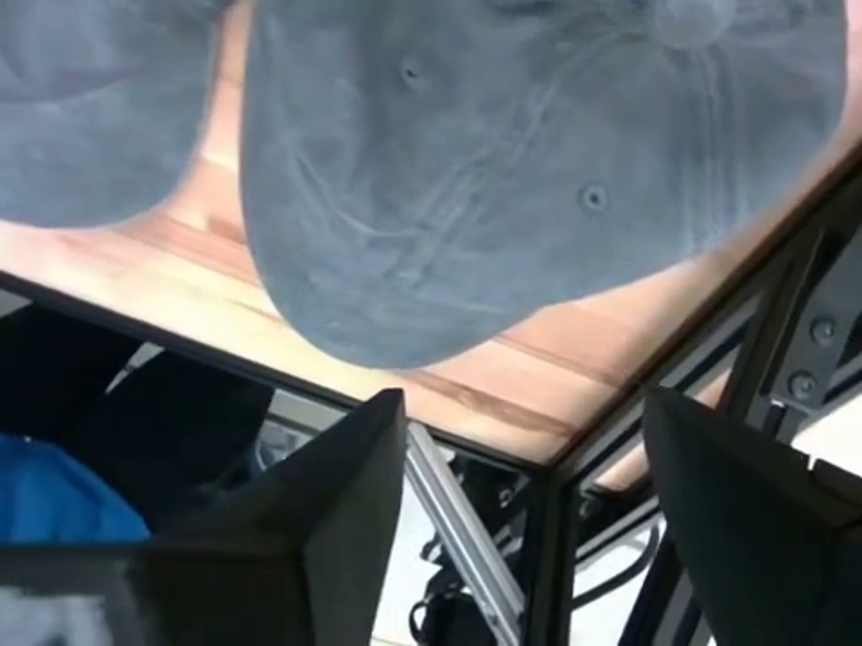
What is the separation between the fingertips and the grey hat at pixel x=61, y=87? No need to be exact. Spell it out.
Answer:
two hundred ten millimetres
